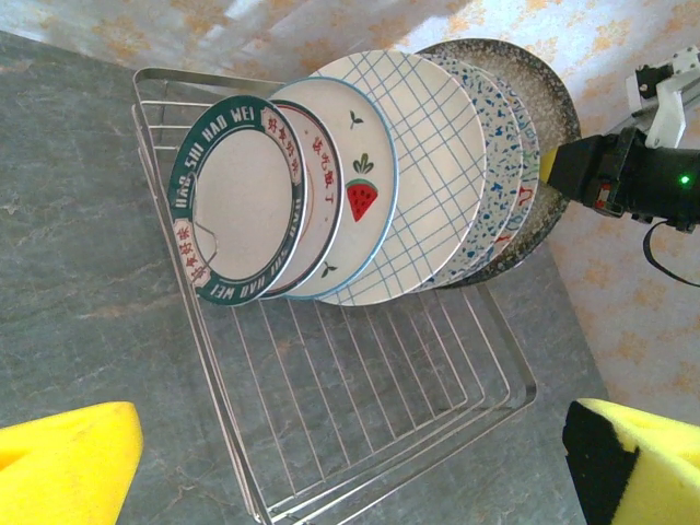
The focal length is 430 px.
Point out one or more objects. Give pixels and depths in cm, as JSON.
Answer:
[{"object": "green-rimmed plate", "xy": [235, 203], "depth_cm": 38.2}, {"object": "strawberry", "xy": [361, 190], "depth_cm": 37.6}, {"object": "rack floor", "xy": [361, 383], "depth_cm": 47.1}, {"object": "dark brown speckled plate", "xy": [538, 92], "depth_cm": 41.2}]

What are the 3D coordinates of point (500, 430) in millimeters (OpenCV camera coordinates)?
(197, 211, 540)

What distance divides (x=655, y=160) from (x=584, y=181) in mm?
54

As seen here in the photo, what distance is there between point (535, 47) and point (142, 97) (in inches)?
20.11

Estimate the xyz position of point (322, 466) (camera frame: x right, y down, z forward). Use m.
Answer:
(-0.021, 0.193, 0.408)

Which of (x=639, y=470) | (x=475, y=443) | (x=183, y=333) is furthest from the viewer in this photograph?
(x=475, y=443)

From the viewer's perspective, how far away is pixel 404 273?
395 mm

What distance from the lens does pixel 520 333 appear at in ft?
2.125

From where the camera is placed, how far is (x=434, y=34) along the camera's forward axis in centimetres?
53.7

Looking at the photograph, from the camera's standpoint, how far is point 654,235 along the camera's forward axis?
71.5 cm

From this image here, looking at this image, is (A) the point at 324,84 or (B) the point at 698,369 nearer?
(A) the point at 324,84

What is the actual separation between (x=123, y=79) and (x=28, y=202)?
197 mm

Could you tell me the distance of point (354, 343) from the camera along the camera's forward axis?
0.488 m

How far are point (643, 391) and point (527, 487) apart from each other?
0.332 metres

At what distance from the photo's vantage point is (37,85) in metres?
0.439

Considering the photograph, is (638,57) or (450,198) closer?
(450,198)

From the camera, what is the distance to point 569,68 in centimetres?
62.3

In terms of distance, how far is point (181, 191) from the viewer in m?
0.417
